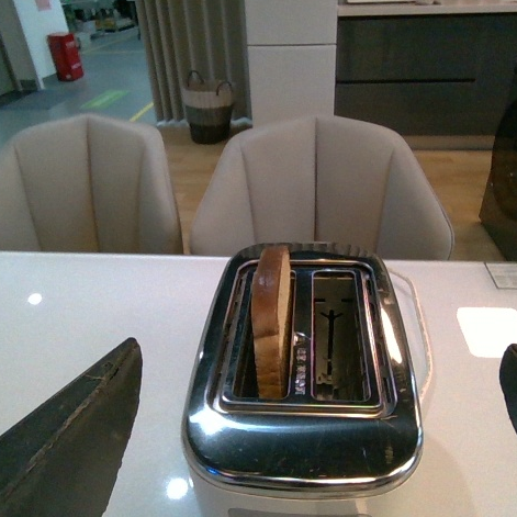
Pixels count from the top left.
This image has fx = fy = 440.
Estimate the left/right move needed to align the gripper with the bread @ (272, 317). (in cm)

1.6 cm left

As the gripper's camera sees it, which way, up or down, to aim at the toaster @ (306, 429)?

Down

How much reach is still needed along the approach axis to get level with the bread @ (272, 317) (cm)?

Roughly 16.1 cm

From the fingertips, how far forward (along the gripper axis) is the toaster @ (306, 429) (cm)?

Roughly 9.9 cm

